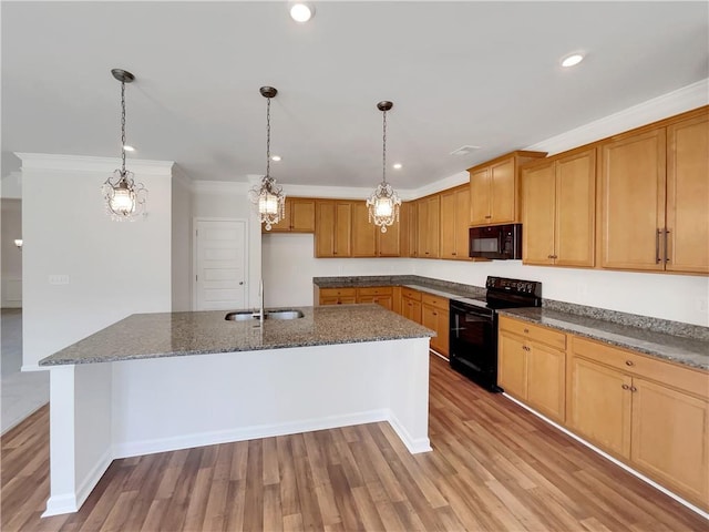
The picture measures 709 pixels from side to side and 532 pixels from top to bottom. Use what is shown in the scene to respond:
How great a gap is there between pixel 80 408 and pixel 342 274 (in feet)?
14.5

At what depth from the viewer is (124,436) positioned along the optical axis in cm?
239

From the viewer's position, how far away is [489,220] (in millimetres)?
3842

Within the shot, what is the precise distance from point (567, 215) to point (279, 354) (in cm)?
277

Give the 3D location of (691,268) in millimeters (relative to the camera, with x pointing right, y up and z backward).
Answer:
(2134, -18, -2061)

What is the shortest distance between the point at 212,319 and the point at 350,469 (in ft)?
5.07

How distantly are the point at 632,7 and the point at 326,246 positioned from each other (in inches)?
179

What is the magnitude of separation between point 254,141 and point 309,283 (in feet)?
9.86

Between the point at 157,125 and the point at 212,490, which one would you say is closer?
the point at 212,490

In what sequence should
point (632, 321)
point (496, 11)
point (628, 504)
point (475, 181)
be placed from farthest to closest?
1. point (475, 181)
2. point (632, 321)
3. point (628, 504)
4. point (496, 11)

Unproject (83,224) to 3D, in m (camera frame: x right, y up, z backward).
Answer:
(-3.37, 0.52, -4.05)

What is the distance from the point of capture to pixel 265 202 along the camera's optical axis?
2506 mm

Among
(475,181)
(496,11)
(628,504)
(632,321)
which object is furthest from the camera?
(475,181)

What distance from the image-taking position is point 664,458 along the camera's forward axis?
78.7 inches

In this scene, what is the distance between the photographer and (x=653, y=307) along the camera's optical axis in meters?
2.54

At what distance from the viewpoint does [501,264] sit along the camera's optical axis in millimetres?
4156

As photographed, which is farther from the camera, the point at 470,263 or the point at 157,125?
the point at 470,263

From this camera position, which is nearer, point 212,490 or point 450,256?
point 212,490

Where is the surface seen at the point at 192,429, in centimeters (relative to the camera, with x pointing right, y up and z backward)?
(-125, -126, -251)

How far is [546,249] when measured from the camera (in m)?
3.13

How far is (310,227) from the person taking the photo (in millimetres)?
5523

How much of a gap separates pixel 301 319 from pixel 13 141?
12.0 feet

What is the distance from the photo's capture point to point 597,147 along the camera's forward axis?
2.63 meters
